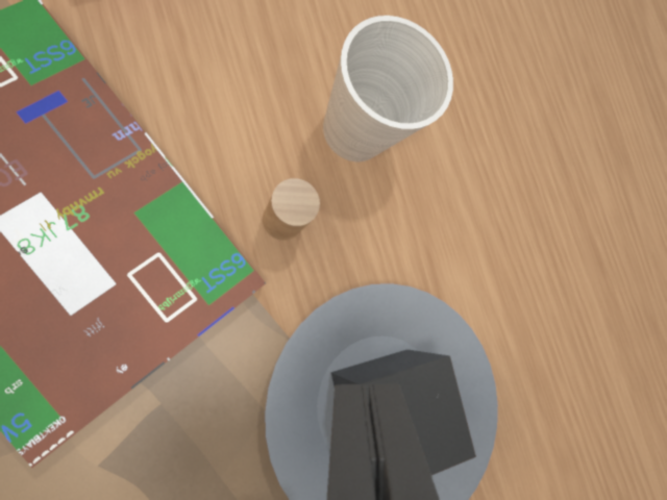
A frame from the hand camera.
> Checking: how far is the cylinder at 290,208 from my camera right now? Report lengths in centimeters. Number only.
23.5
> Estimate the camera's range to the book at 91,243. Report lengths in centimeters. Number only.
22.6
> How far apart are the book at 91,243 and the block at 423,401 in real space, point to point? Report lengths in centimeters. Number only.
19.9
> Distance of the plate at 363,340 from the lens? Report lengths in centimeters. Number only.
27.7
